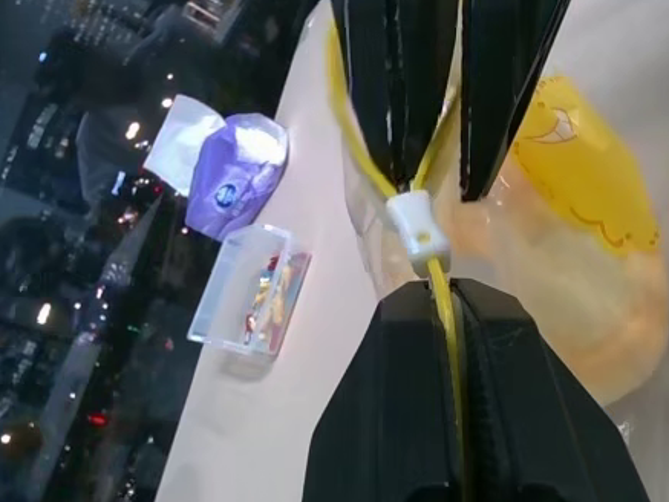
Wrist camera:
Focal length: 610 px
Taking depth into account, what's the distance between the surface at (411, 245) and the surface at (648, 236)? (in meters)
roughly 0.103 meters
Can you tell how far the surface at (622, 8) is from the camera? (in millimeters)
Looks like 257 millimeters.
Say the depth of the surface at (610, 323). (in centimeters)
Estimated at 15.2 centimeters.
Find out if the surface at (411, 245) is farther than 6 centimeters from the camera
Yes.
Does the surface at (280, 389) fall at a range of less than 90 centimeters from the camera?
Yes.
